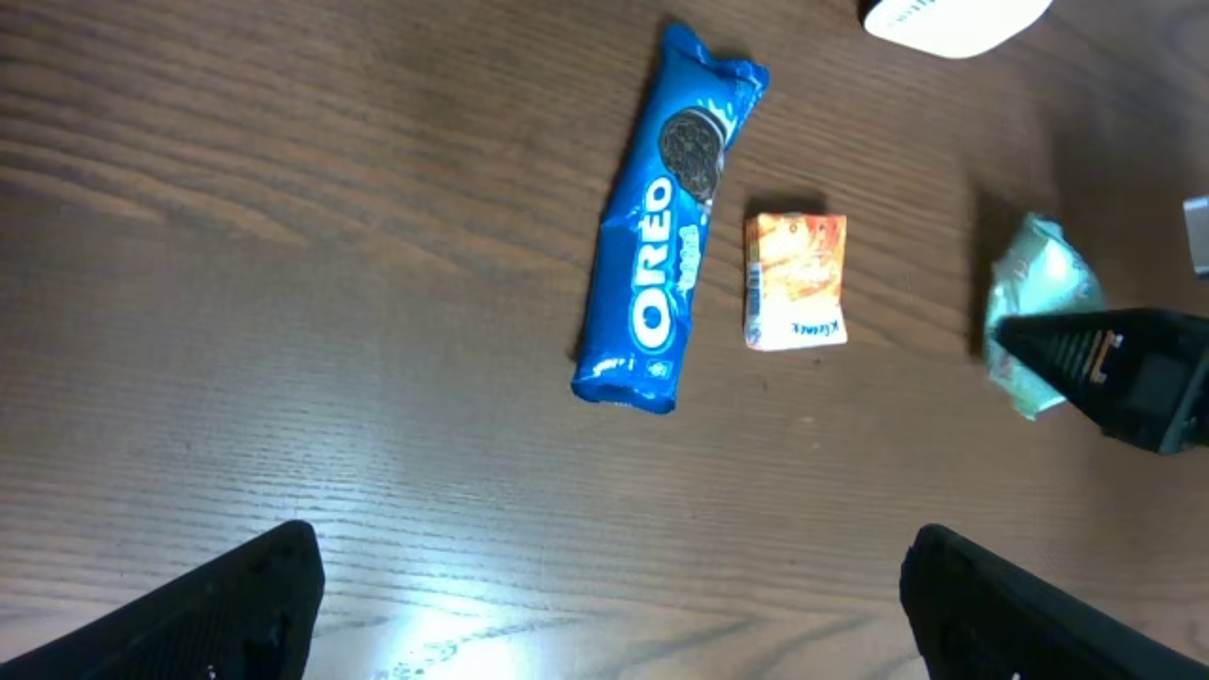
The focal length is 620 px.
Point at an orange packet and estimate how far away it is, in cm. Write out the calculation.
Pixel: (796, 242)
Edge pixels: (796, 214), (796, 346)
Apparent span = 346 - 214 = 132 px
Real span: about 7.2 cm
Distance = focal length * real span / apparent span = 620 * 7.2 / 132 = 33.8 cm
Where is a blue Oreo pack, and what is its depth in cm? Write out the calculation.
Pixel: (707, 93)
Edge pixels: (612, 401), (712, 59)
Apparent span = sqrt((712 - 612)^2 + (401 - 59)^2) = 356 px
Real span: about 18.6 cm
Distance = focal length * real span / apparent span = 620 * 18.6 / 356 = 32.4 cm
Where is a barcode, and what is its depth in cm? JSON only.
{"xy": [752, 267], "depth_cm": 33.8}
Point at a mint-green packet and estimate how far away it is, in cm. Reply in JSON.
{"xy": [1047, 284], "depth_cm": 36.7}
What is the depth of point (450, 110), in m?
0.304
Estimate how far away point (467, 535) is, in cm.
32.5
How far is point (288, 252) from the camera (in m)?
0.289
